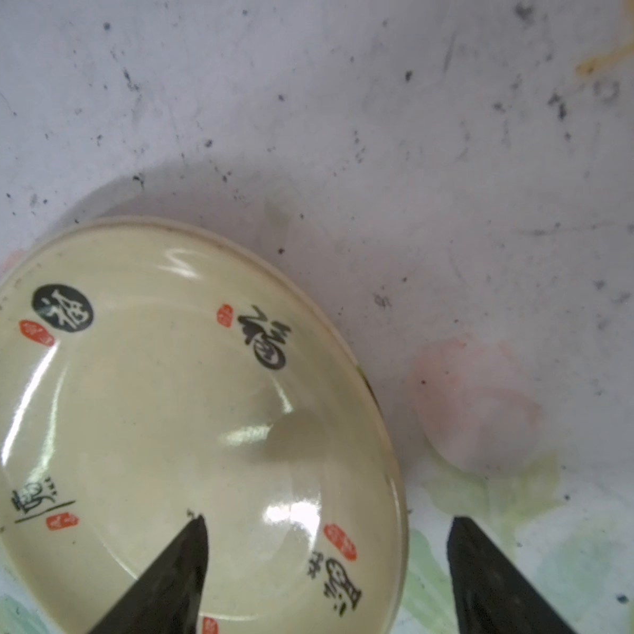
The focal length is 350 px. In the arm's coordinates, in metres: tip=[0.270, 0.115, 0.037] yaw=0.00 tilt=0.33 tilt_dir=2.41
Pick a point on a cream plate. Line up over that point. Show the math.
Cream plate: pixel (171, 392)
Where the gripper would land: (336, 503)
Error right in the picture ~ -0.058 m
Error up in the picture ~ 0.025 m
Picture right, in the arm's axes = (cos(yaw), sin(yaw)) = (cos(0.00), sin(0.00)) = (1.000, 0.000)
Picture up, in the arm's axes = (-sin(yaw), cos(yaw)) = (0.000, 1.000)
Move = error right * picture right + error up * picture up = -0.058 * (1.000, 0.000) + 0.025 * (0.000, 1.000) = (-0.058, 0.025) m
New position = tip + move = (0.270, 0.115) + (-0.058, 0.025) = (0.212, 0.140) m
Distance to move = sqrt((-0.058)**2 + 0.025**2) = 0.063 m
Lined up before moving (within 0.02 m)? 0.063 >= 0.02, so no
